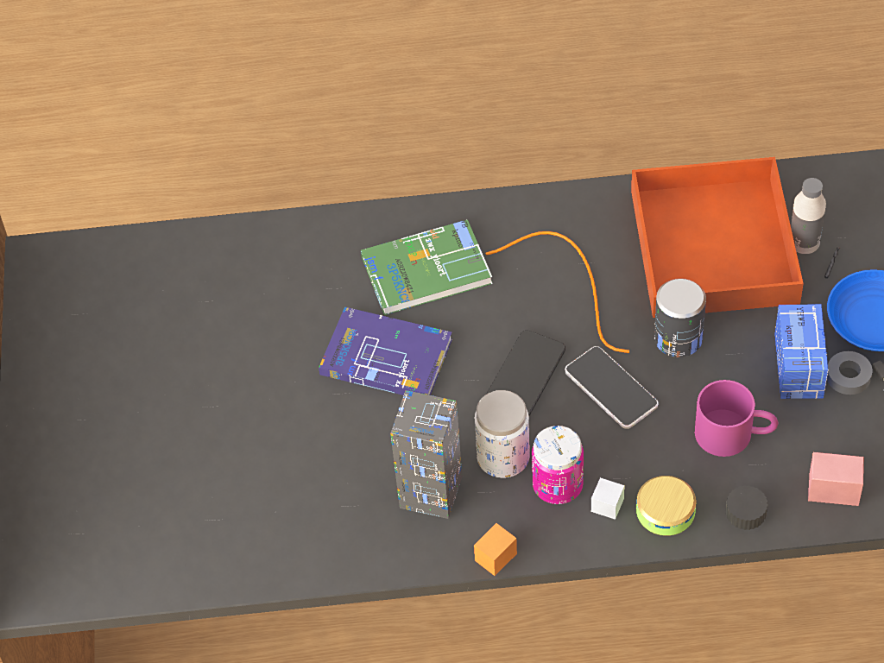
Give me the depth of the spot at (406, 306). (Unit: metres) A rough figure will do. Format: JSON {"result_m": 3.4}
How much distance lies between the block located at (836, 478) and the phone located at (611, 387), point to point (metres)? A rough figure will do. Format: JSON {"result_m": 0.4}
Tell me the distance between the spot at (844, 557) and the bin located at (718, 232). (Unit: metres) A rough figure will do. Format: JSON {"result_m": 0.9}
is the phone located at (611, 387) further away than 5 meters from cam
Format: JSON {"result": false}
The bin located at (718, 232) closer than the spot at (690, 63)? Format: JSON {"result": true}
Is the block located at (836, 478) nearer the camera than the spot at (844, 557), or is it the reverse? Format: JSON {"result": "block located at (836, 478)"}
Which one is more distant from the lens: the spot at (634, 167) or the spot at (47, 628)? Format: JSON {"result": "spot at (634, 167)"}
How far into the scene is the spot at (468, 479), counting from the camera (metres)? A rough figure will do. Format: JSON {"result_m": 3.2}
